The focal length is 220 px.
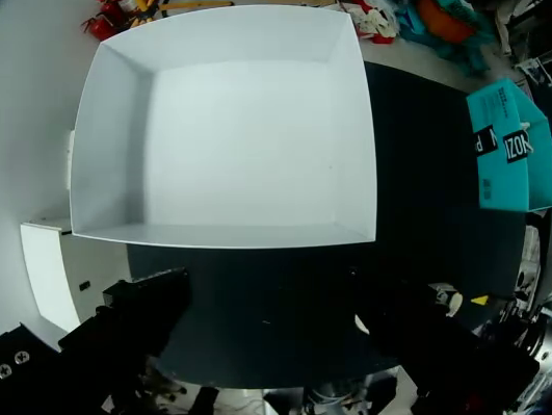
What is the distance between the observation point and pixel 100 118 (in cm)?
24.0

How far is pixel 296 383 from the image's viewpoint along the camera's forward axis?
14.66 inches

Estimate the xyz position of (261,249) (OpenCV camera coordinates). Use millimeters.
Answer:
(-23, 67, 347)

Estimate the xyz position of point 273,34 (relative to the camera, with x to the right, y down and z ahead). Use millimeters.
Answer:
(0, -258, 255)

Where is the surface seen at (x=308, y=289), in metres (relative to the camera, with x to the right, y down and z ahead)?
(0.056, 0.141, 0.357)

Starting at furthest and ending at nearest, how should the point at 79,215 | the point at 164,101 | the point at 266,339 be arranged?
the point at 266,339 → the point at 164,101 → the point at 79,215

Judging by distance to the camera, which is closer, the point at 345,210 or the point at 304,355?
the point at 345,210

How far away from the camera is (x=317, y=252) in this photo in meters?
0.353

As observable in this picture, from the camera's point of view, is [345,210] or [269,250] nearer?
[345,210]

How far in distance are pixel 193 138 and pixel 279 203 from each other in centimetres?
17.7

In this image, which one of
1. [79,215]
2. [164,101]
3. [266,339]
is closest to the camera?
[79,215]

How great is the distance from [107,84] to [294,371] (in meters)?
0.645

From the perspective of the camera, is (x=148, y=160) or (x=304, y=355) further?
(x=304, y=355)

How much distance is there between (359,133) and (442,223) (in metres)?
0.306

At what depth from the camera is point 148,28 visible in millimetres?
196

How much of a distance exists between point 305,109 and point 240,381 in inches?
22.02

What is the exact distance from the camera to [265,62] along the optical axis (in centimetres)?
32.7

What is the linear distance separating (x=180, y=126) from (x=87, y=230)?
0.758 ft

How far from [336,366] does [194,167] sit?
49.0cm

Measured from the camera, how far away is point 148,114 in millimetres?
325

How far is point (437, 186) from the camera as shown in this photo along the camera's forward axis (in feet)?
1.172

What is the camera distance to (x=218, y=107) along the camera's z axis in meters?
0.331

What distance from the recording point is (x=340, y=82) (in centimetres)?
27.9
